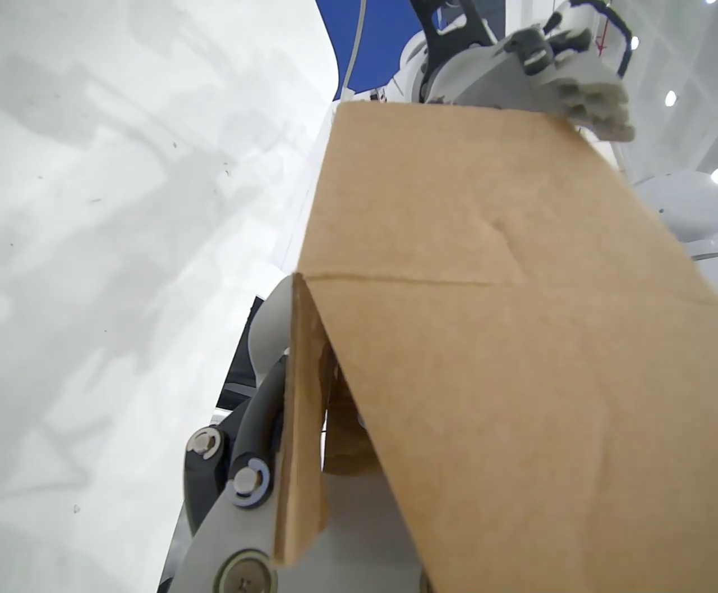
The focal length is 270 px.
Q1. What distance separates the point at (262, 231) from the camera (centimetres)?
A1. 31.0 centimetres.

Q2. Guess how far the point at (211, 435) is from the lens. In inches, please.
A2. 2.9 inches.

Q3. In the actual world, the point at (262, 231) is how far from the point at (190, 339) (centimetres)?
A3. 14.4 centimetres.

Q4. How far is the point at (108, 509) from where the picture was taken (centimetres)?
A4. 17.2 centimetres.

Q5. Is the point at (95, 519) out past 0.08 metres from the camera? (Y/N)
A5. Y.

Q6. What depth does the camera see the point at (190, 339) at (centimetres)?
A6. 23.3 centimetres.

